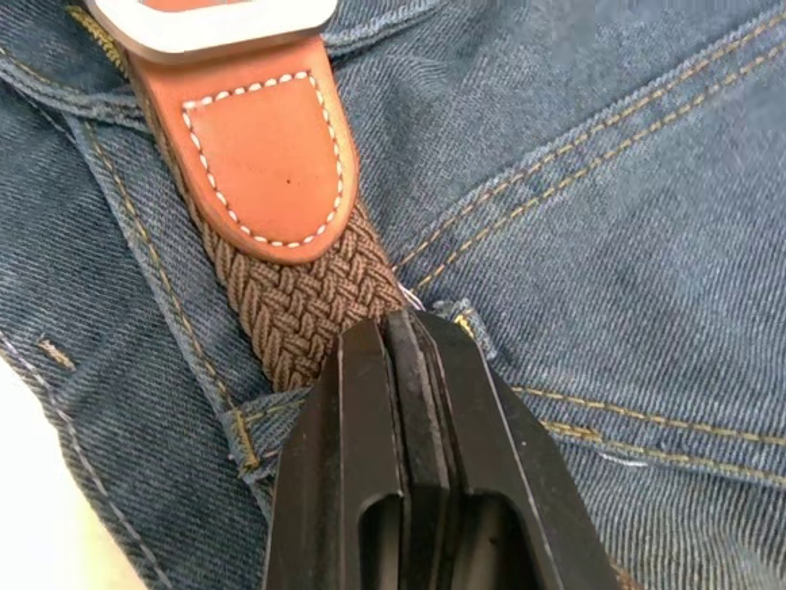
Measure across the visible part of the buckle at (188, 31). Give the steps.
Actual size: about 3.4 cm
Endpoints: (110, 31), (318, 31)
Apparent size = 318 - 110 = 208 px
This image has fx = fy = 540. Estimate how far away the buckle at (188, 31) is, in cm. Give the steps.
Depth = focal length * actual size / apparent size = 540 * 3.4 / 208 = 8.8 cm
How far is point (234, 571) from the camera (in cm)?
8.9
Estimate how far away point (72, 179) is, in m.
0.102
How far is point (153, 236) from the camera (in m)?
0.097
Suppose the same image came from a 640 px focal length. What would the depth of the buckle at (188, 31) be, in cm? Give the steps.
Depth = focal length * actual size / apparent size = 640 * 3.4 / 208 = 10.5 cm
